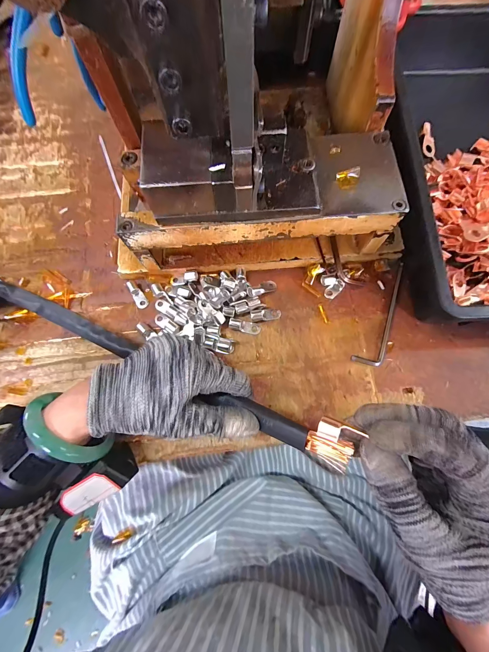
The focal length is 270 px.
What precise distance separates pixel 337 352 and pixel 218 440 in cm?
14.5

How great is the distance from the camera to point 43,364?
11.06 inches

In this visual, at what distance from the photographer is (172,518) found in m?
0.339

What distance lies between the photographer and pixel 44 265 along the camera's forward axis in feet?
1.019

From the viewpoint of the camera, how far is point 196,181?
183 millimetres

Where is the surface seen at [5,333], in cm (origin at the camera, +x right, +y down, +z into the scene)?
(-25.5, 0.8, 29.1)

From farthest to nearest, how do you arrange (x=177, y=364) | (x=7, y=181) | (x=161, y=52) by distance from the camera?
(x=7, y=181) > (x=177, y=364) > (x=161, y=52)

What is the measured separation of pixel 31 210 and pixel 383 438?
428 millimetres

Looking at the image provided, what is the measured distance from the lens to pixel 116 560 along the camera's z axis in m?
0.324

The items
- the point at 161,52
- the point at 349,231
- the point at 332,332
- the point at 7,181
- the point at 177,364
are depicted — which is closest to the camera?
the point at 161,52

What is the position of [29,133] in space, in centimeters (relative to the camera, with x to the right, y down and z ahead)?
(-28.2, -25.2, 35.6)

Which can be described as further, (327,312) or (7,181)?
(7,181)

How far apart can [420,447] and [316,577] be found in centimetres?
24.8

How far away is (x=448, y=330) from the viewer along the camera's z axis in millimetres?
278

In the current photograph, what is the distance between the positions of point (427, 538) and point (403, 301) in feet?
0.696

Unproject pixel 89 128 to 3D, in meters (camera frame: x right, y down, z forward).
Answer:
(-0.204, -0.258, 0.357)

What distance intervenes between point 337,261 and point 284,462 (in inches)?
12.04

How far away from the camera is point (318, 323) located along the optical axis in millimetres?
284

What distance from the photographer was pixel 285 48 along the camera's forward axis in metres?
0.354

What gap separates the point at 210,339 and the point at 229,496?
222 mm

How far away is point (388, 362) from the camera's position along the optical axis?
0.889 feet

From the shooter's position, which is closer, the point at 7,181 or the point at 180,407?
the point at 180,407

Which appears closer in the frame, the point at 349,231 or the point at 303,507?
the point at 349,231
